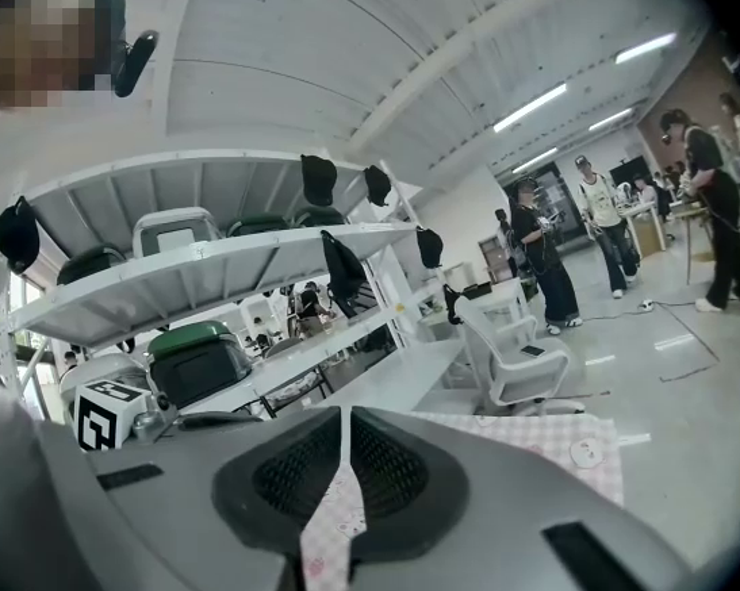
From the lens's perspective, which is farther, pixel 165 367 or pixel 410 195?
pixel 410 195

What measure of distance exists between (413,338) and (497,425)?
4.194 ft

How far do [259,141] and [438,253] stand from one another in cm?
172.6

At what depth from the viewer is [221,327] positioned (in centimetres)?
54.6

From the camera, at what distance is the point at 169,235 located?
479 mm

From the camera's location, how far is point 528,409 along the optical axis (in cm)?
85.0

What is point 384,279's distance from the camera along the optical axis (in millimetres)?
1752

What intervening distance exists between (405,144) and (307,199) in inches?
103.07

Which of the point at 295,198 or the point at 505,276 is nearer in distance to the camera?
the point at 295,198

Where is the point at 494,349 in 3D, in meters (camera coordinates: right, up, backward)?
(0.590, -0.247, -0.870)

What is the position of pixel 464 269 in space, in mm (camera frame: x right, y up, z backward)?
(2153, 595, -4456)

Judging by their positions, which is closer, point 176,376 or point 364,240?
point 176,376

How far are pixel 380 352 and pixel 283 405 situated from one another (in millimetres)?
1349

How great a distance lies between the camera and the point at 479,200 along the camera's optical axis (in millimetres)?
4173

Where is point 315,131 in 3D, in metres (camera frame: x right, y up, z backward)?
(-0.534, 1.746, -1.799)

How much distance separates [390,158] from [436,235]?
2.332 metres

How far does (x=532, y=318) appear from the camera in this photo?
1.163 meters

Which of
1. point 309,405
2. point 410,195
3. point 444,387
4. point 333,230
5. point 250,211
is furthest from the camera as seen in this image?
point 410,195

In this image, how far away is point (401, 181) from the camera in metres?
3.179

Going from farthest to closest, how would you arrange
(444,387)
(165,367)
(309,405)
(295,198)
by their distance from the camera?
1. (444,387)
2. (295,198)
3. (309,405)
4. (165,367)

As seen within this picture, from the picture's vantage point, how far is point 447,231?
4.785m

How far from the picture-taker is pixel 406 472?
58 mm

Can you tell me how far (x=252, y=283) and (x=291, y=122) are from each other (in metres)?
1.681
